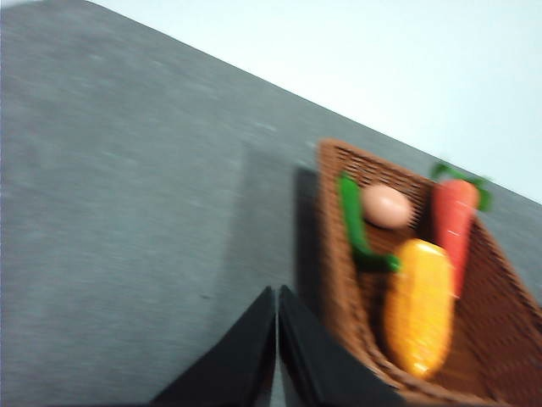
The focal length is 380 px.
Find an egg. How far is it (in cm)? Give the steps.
Position in the image: (387, 206)
Edge pixels: (375, 225), (393, 189)
Span in the image = √((393 − 375)² + (225 − 189)²) = 40 px
Real span ≈ 4.2 cm
Distance from the camera = focal length × real span ÷ span in the image = 380 × 4.2 ÷ 40 = 39.9 cm
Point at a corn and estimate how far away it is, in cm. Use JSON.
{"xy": [419, 306], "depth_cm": 26.4}
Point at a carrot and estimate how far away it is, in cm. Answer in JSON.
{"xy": [455, 224], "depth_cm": 38.9}
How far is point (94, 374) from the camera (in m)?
0.195
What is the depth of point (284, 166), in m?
0.459
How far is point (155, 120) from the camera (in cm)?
41.7
